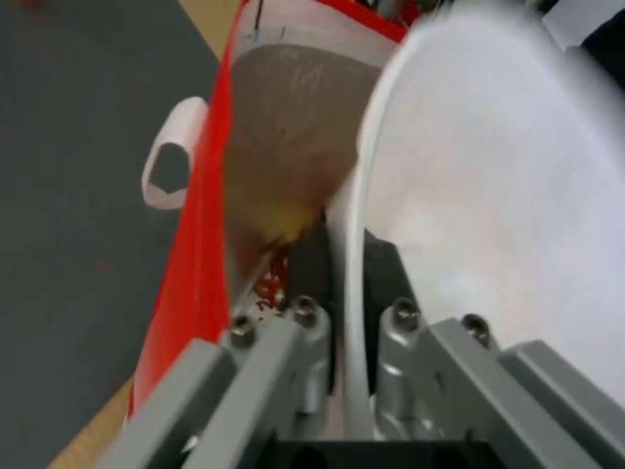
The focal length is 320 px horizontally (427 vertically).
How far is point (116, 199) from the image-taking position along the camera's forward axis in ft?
1.169

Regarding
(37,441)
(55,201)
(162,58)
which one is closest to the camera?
(37,441)

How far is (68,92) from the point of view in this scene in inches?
14.16

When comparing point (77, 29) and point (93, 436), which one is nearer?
point (93, 436)

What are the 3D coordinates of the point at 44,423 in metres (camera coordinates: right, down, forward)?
(-0.235, 0.124, 0.274)

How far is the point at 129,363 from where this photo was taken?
0.317 m

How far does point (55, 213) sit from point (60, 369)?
0.119m

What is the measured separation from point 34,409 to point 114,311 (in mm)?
84

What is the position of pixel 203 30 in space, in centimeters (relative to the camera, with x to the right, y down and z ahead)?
(-17.0, -23.6, 48.7)

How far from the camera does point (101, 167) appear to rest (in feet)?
1.173

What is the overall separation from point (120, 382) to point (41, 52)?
29.3cm

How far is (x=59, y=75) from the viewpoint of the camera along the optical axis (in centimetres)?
36.0

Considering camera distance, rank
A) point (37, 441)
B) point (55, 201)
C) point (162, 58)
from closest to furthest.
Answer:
1. point (37, 441)
2. point (55, 201)
3. point (162, 58)

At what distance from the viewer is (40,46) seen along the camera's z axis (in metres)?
0.357

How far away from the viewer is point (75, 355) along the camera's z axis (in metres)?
0.298

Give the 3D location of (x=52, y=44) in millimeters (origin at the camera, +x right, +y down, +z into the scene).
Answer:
(-303, -164, 364)

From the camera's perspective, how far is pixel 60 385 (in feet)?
0.939

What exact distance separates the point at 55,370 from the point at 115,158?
179 mm

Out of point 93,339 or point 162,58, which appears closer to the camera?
point 93,339

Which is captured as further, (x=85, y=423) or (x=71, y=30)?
(x=71, y=30)

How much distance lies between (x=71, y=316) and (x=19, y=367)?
4.7 centimetres

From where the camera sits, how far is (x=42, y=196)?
0.320m

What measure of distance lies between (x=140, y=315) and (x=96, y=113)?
189mm
